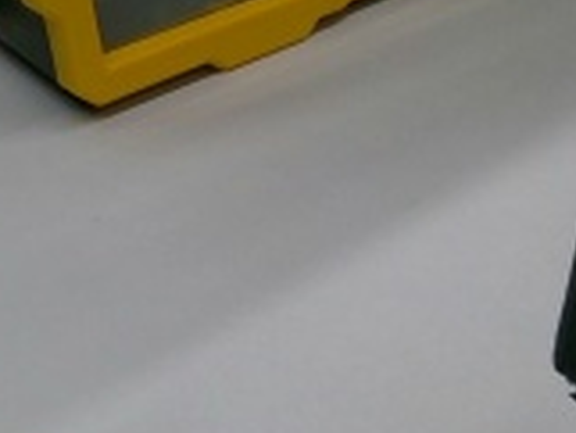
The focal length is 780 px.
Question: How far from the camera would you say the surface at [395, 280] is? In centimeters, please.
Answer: Approximately 25.2 cm.

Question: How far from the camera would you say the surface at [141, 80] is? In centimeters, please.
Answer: Approximately 34.5 cm.

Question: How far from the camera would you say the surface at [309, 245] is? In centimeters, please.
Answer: Approximately 26.8 cm.

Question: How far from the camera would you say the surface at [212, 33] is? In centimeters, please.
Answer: Approximately 35.9 cm.

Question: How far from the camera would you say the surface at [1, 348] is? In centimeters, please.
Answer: Approximately 23.0 cm.

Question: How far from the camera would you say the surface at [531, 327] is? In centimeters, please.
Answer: Approximately 23.5 cm.

